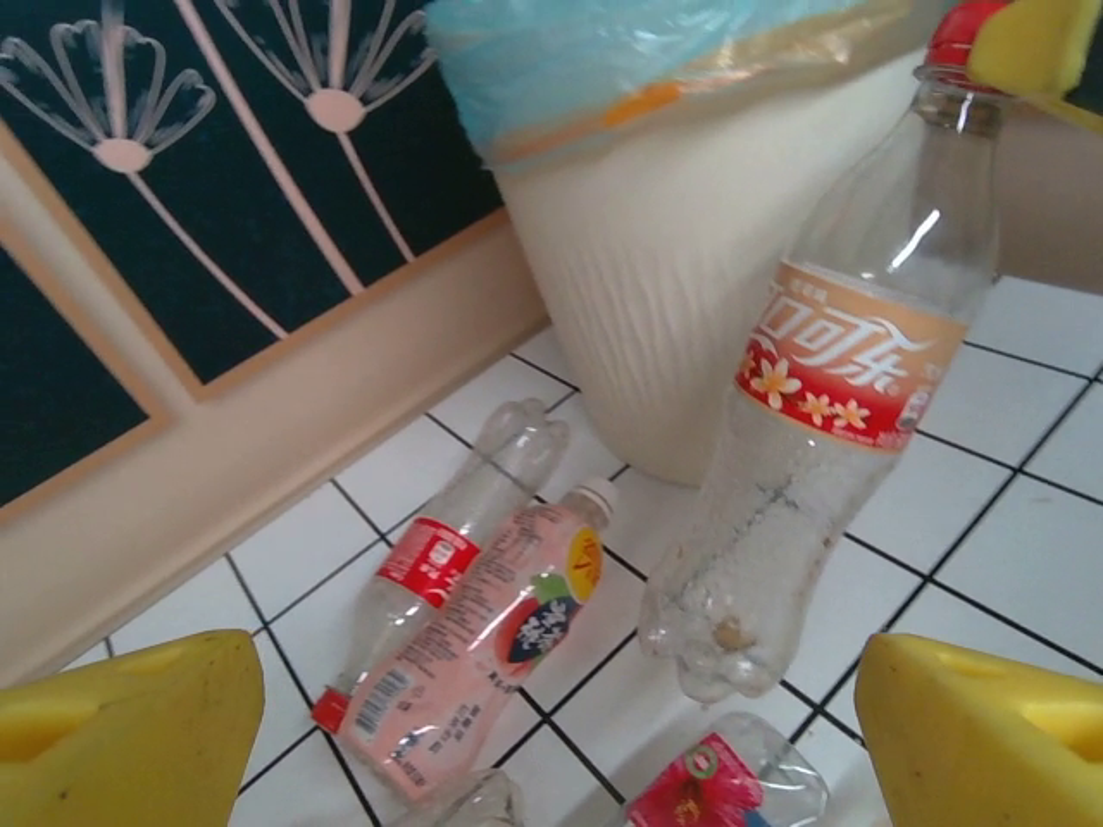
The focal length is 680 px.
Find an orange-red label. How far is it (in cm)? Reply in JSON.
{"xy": [848, 362], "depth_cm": 20.7}
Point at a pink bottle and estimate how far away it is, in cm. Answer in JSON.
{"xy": [423, 714], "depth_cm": 32.6}
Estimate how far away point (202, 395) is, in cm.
52.8
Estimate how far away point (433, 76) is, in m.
0.547
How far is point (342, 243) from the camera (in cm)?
55.2
